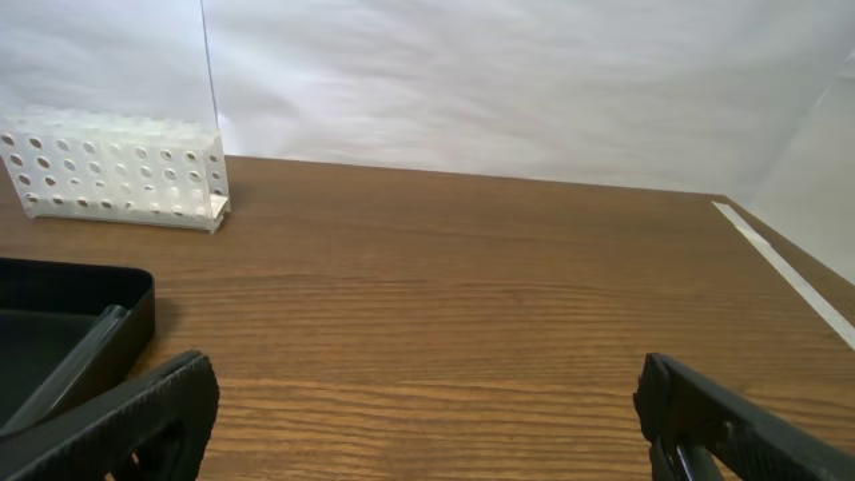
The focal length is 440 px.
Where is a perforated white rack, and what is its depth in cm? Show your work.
Position in the image: (102, 166)
Opposite edges: (110, 219), (118, 115)
Apparent size = sqrt((118 - 110)**2 + (219 - 115)**2) = 104 px
Real size ~ 10.3 cm
Depth = focal length * real size / apparent size = 440 * 10.3 / 104 = 43.6 cm
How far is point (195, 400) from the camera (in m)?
0.09
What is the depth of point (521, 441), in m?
0.28
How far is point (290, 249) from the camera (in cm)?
43.6
